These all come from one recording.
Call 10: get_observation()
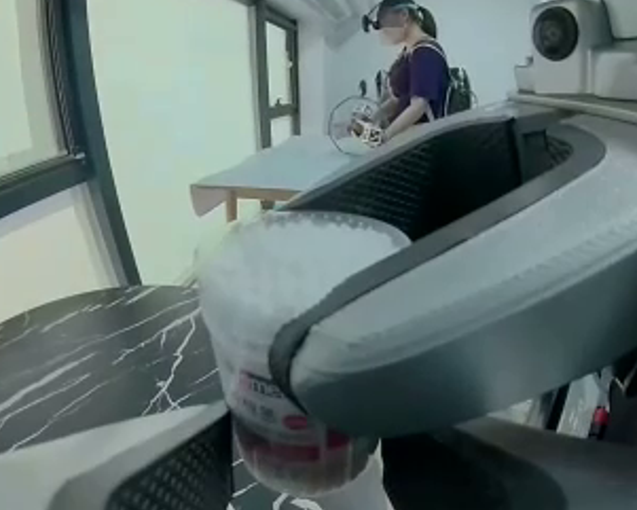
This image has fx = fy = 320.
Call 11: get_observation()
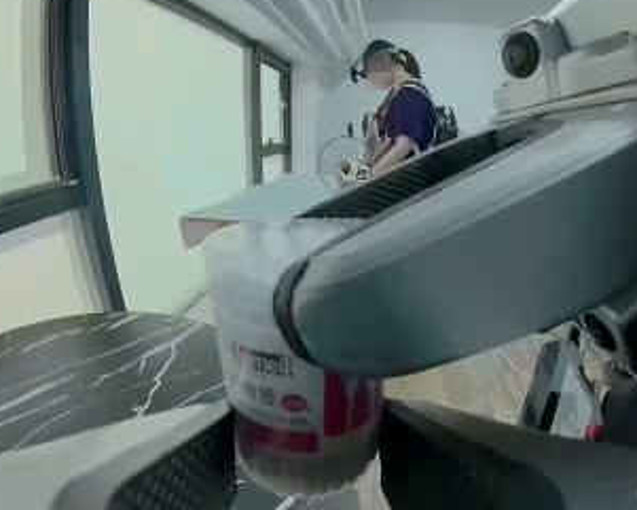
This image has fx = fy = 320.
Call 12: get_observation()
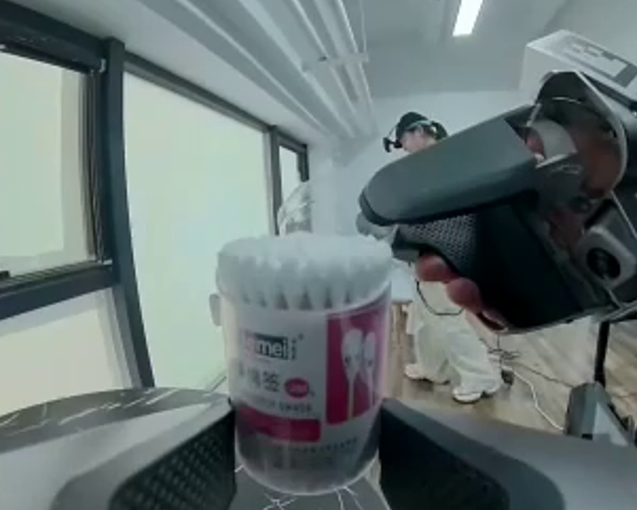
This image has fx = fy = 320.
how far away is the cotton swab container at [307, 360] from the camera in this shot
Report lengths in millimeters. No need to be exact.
84 millimetres
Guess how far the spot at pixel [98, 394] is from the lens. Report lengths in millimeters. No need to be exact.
575 millimetres
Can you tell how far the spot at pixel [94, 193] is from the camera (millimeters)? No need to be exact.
1004 millimetres
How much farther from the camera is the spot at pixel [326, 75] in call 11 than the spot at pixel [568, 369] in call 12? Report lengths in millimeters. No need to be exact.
2043 millimetres
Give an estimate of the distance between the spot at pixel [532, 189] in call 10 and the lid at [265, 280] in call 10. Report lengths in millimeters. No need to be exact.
62 millimetres
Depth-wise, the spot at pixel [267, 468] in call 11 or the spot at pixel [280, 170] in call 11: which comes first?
The spot at pixel [267, 468] in call 11
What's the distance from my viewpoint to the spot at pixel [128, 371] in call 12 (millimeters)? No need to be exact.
1151 millimetres
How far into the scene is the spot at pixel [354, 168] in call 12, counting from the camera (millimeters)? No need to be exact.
4289 millimetres
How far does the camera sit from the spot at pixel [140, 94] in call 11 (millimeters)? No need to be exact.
1273 millimetres
